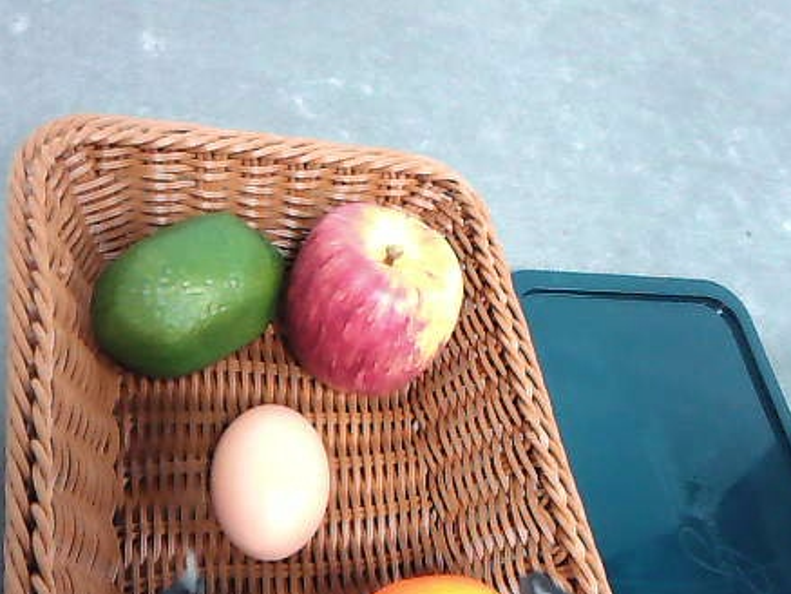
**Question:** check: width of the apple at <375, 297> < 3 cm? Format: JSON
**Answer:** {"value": false}

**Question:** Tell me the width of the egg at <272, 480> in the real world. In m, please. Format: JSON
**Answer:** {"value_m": 0.044}

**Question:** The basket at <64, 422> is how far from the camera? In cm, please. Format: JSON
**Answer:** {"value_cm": 27.2}

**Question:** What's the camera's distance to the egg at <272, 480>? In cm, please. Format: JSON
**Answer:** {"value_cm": 29.2}

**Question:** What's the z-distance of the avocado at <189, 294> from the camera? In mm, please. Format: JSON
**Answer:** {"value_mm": 301}

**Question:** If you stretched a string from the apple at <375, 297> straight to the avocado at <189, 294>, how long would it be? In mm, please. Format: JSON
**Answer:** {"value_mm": 69}

